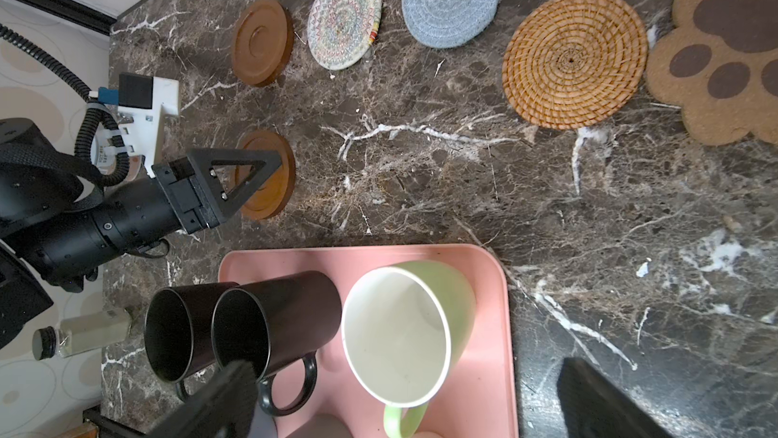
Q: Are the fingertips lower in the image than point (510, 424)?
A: no
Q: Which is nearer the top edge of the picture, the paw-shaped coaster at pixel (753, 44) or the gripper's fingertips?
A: the paw-shaped coaster at pixel (753, 44)
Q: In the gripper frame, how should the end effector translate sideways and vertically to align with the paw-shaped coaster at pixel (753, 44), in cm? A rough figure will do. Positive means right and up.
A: (23, 8)
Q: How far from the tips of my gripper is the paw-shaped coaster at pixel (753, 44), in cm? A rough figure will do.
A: 30
